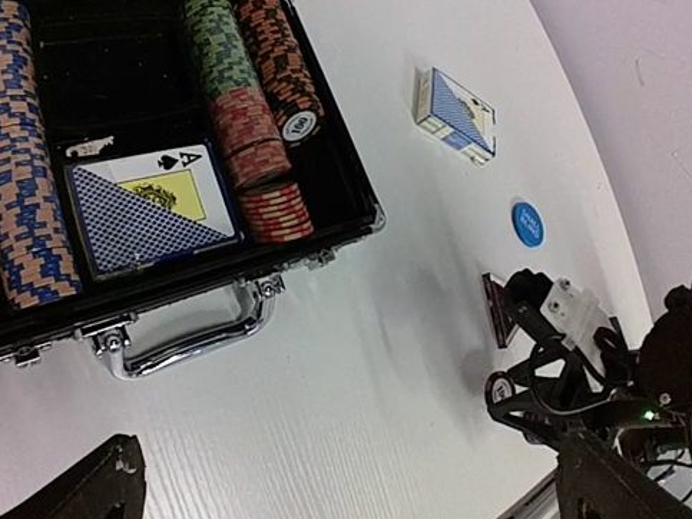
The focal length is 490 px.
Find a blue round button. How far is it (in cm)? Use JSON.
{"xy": [527, 222], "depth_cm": 50.5}
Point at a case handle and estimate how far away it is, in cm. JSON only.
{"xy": [257, 294], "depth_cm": 27.2}
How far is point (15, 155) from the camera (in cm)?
19.9
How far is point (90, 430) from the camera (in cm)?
21.9
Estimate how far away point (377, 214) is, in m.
0.337
